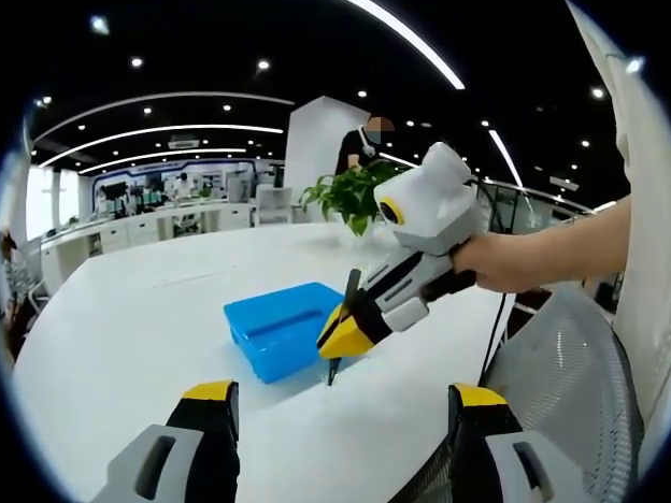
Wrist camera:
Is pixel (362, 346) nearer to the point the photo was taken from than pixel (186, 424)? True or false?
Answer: False.
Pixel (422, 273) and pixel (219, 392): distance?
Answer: 6.0 in.
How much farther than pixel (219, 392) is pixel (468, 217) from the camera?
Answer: 2.7 in.
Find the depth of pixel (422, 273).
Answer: 6.3 in.
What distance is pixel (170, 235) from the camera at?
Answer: 127.5 in.
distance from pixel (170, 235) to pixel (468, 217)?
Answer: 170.5 in.
